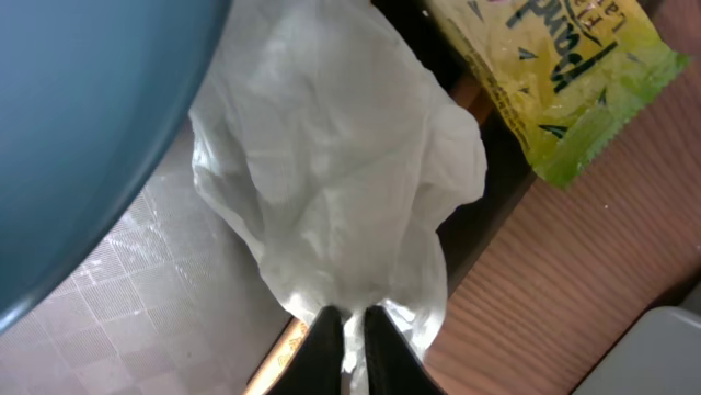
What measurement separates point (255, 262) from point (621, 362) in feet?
0.637

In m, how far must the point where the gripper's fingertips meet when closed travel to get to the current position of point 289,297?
0.018

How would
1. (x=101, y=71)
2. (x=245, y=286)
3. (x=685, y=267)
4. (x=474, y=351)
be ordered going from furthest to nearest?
(x=685, y=267) → (x=474, y=351) → (x=245, y=286) → (x=101, y=71)

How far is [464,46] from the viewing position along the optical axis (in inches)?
3.41

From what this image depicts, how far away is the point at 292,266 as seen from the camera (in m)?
0.095

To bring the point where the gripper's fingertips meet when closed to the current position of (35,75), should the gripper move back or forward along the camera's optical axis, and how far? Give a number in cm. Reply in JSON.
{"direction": "back", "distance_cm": 1.9}

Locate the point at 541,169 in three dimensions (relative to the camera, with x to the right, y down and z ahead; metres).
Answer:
(0.051, -0.008, 0.097)

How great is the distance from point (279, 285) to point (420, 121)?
58mm

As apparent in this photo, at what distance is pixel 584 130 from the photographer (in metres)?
0.099

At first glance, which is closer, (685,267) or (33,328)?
(33,328)

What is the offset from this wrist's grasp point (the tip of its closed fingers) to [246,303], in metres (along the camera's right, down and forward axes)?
(-0.033, 0.000, 0.019)

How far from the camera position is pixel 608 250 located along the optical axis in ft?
0.526

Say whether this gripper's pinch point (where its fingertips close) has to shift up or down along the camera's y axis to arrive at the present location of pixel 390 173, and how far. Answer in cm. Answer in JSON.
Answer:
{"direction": "up", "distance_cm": 4.0}

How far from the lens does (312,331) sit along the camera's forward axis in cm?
7.6

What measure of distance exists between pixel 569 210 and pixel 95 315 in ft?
0.559

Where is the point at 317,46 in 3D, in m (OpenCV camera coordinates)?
(-0.009, -0.037, 0.086)

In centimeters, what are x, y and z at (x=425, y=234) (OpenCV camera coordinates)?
(2.0, 1.0, 10.0)

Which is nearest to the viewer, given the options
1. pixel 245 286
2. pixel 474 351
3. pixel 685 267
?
pixel 245 286

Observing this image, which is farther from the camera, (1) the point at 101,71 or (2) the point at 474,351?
(2) the point at 474,351

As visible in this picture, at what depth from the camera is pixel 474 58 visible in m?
0.088

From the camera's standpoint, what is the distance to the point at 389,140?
0.295 feet

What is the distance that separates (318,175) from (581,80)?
79mm

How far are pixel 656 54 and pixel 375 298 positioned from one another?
0.106 meters

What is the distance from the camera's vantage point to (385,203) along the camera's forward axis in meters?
0.091

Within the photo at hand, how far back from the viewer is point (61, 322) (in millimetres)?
99

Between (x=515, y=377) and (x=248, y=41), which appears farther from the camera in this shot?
(x=515, y=377)

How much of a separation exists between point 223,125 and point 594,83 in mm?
103
